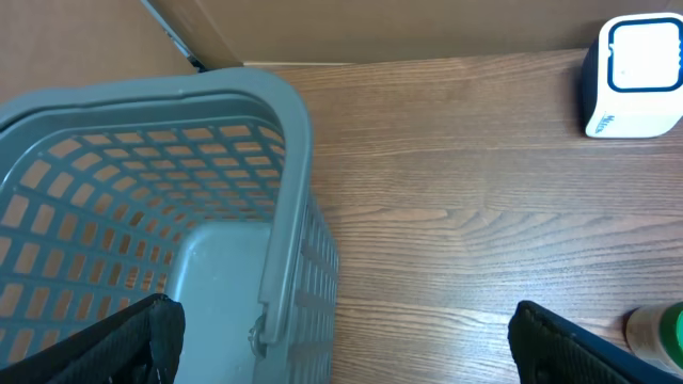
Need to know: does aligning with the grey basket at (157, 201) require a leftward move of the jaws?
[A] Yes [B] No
[A]

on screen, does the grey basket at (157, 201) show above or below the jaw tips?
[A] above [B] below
[A]

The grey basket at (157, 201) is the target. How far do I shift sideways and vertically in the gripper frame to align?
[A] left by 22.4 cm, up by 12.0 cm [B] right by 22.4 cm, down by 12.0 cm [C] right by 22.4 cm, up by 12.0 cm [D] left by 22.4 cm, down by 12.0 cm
[D]

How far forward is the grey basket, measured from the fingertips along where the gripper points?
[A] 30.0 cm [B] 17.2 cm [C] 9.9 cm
[A]

